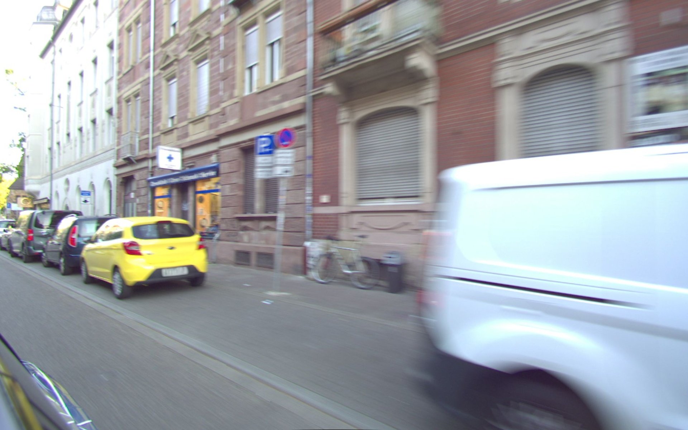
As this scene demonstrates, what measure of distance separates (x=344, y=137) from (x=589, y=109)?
4563 mm

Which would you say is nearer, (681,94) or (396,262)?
(681,94)

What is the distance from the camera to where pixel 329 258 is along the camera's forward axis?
784cm

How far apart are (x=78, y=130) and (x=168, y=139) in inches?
558

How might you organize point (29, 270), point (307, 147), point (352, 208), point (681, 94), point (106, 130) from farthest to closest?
point (106, 130) > point (29, 270) > point (307, 147) > point (352, 208) > point (681, 94)

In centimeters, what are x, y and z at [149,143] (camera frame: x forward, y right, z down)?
(1547, -819, -296)

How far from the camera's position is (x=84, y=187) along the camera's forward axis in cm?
2234

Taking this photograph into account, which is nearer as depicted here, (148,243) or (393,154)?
(148,243)

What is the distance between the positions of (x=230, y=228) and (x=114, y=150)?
11582mm

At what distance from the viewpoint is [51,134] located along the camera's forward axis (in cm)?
2945

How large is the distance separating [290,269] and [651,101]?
7.29m

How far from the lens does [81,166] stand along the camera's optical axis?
903 inches

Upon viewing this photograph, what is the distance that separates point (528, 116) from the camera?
5.86 m

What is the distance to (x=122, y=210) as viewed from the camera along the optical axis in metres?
17.9

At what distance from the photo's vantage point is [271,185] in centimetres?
1002

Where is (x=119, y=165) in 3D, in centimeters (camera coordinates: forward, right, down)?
(1739, -1068, -230)

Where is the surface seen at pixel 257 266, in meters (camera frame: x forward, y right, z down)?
(9.88, -2.24, 1.42)

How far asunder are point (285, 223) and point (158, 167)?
6.57m

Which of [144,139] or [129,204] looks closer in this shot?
[144,139]

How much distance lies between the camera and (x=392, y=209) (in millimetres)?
7233

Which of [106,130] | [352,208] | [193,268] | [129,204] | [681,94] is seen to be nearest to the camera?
[681,94]

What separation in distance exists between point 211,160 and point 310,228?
5.23 m

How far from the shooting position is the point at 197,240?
753 cm
